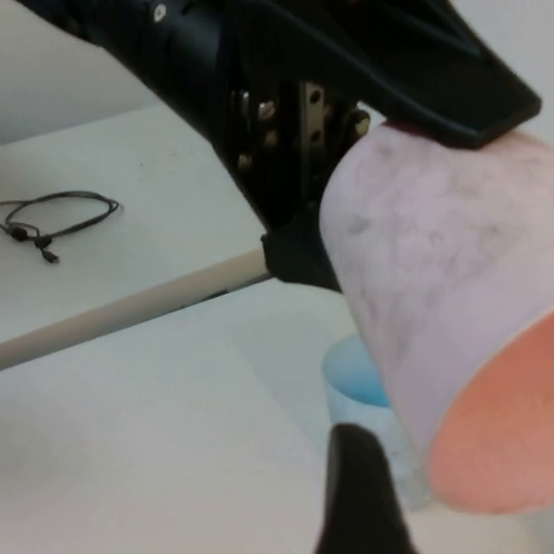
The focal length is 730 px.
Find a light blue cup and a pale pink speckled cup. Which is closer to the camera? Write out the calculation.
Light blue cup: at (357, 399), depth ~ 43.1 cm
Pale pink speckled cup: at (467, 253), depth ~ 15.7 cm
Depths: 15.7 < 43.1
Closer to the camera: pale pink speckled cup
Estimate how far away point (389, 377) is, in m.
0.171
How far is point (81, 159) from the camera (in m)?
1.103
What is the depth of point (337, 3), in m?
0.212
